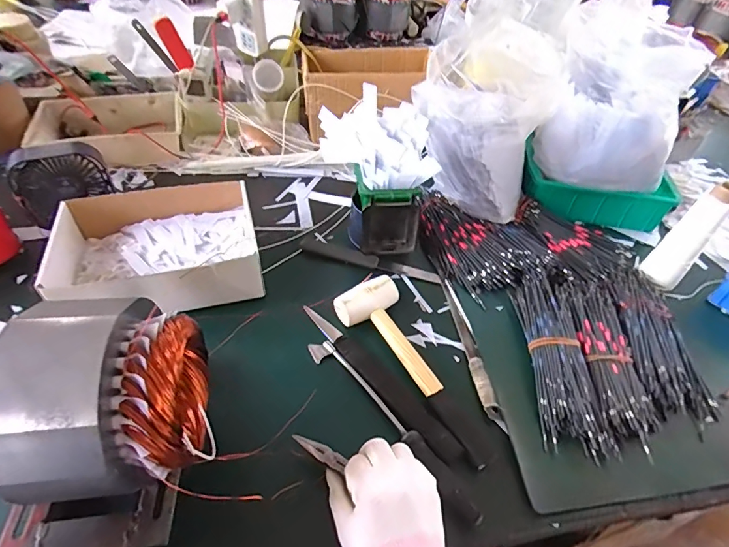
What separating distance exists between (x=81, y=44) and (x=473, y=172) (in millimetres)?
1149

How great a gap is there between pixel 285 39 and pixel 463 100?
487mm

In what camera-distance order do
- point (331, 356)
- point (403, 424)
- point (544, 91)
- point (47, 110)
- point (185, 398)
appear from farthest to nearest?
point (47, 110), point (544, 91), point (331, 356), point (403, 424), point (185, 398)

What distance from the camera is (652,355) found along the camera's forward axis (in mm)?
529

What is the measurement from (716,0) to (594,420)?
6.291 ft

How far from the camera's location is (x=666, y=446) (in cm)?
47.4

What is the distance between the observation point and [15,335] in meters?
0.315

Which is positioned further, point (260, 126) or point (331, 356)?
point (260, 126)

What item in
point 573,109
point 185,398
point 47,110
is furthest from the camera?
point 47,110

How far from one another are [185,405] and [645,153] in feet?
2.271

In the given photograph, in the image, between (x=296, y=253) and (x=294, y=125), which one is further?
(x=294, y=125)

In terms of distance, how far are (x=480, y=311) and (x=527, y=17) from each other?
0.584 m

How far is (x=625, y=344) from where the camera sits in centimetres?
53.8

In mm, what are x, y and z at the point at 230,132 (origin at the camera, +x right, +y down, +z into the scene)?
(-256, -269, 826)

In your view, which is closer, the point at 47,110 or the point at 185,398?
the point at 185,398

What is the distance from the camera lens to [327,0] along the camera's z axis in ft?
4.067

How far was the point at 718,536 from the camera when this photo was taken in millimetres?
775

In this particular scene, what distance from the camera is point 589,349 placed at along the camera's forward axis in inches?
20.73

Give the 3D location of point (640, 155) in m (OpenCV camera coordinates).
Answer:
(0.414, -0.176, 0.631)

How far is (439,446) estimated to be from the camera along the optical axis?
1.475 feet

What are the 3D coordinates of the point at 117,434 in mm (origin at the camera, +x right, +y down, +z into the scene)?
(-177, 116, 312)

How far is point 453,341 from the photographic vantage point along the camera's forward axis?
0.567 meters

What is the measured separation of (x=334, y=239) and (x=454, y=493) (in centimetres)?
41.5
